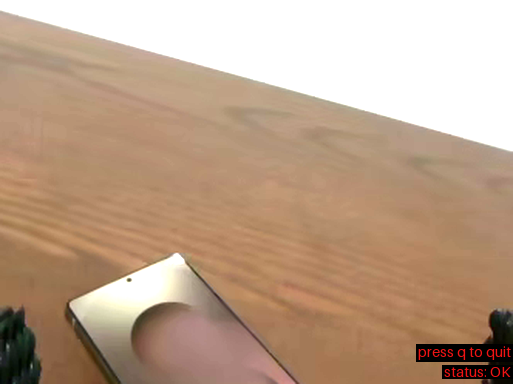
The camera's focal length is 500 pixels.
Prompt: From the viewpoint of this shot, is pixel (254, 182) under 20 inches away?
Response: Yes

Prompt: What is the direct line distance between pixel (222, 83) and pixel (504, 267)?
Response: ~13.6 inches

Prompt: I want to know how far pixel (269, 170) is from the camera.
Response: ~17.7 inches

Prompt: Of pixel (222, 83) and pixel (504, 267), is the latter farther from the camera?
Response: No

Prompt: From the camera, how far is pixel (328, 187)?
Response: ~17.9 inches

